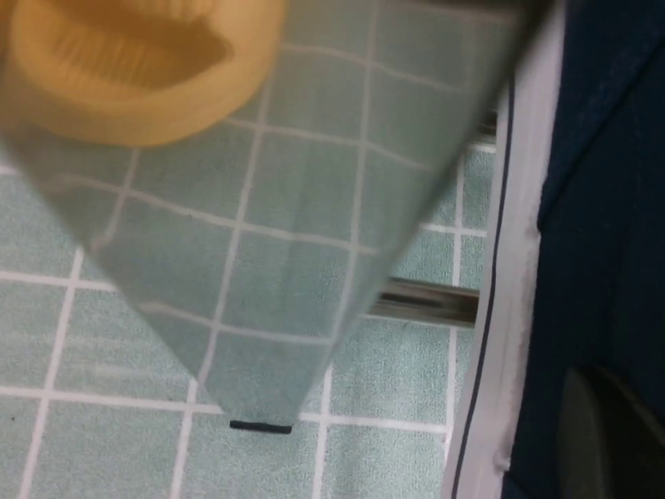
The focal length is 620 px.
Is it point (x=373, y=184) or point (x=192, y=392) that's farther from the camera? Point (x=373, y=184).
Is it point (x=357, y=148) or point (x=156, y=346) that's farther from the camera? Point (x=357, y=148).
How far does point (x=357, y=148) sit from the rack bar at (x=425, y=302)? Around 2.9 inches.
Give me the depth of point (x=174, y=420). Around 8.9 inches.
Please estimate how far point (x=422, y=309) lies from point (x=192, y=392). Around 3.6 inches.
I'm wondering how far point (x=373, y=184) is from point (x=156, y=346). Around 4.2 inches.
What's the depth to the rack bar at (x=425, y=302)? Around 9.7 inches.
